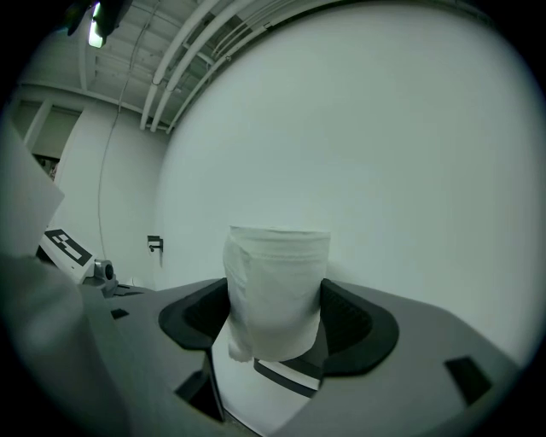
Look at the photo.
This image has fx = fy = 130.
Looking through the camera, pixel 289,169 is about 8 in away.
Of the holder at 280,294 and pixel 205,144, the one in front from the camera's view is the holder at 280,294.
Going straight from pixel 296,166 to the holder at 280,294 covers 7 in.
